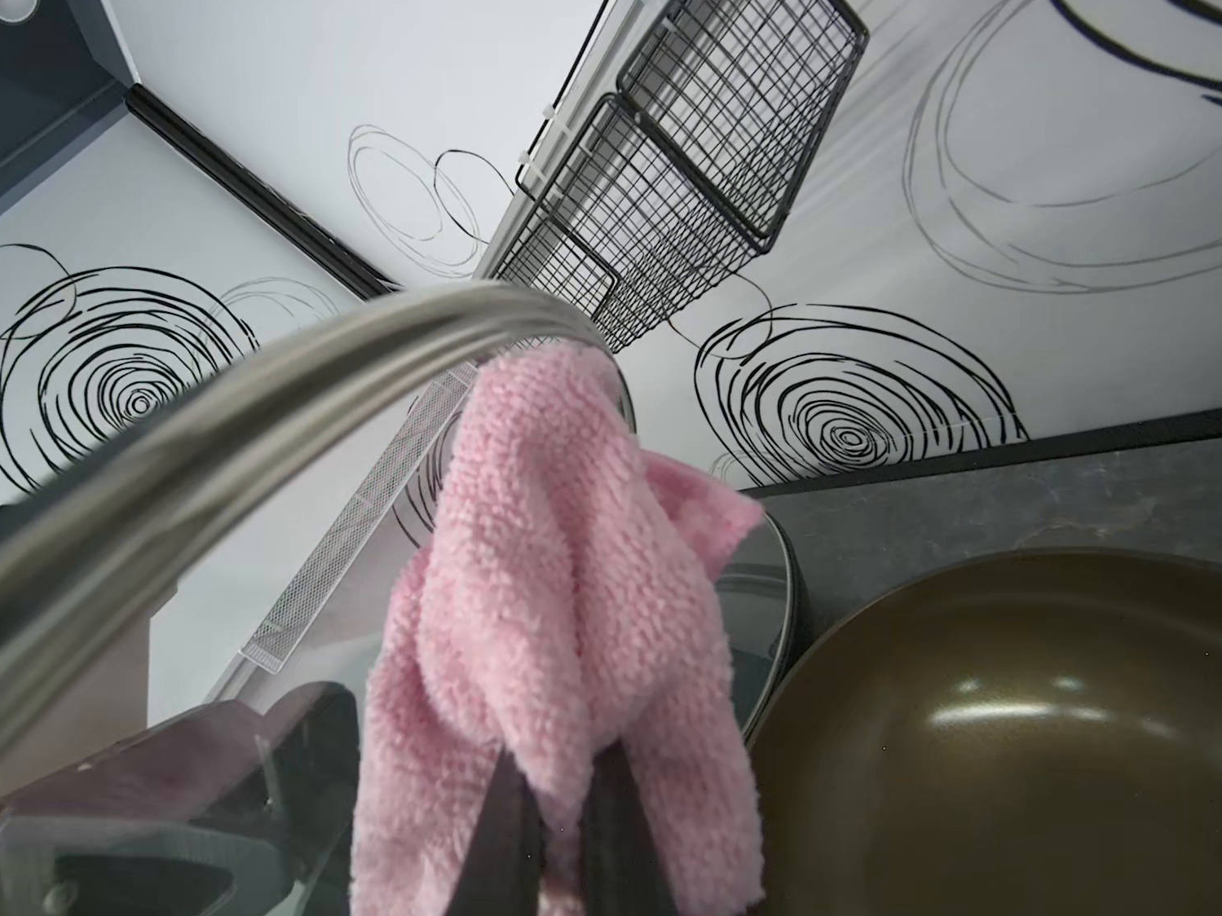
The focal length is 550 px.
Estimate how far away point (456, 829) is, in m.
0.089
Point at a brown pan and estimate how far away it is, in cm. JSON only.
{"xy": [1065, 743], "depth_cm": 28.1}
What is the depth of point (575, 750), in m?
0.076
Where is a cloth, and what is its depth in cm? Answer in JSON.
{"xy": [539, 574], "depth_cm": 8.5}
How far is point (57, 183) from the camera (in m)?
0.725
